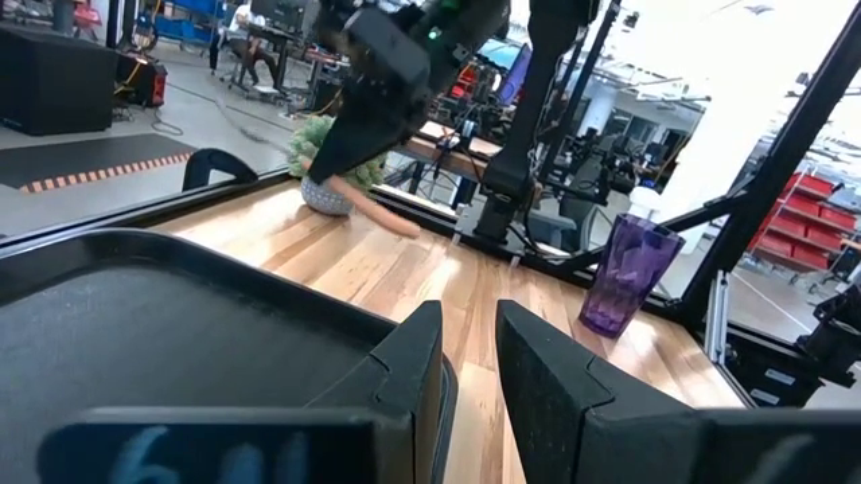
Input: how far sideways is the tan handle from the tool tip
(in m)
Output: left 0.056
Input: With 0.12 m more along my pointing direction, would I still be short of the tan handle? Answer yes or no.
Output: yes
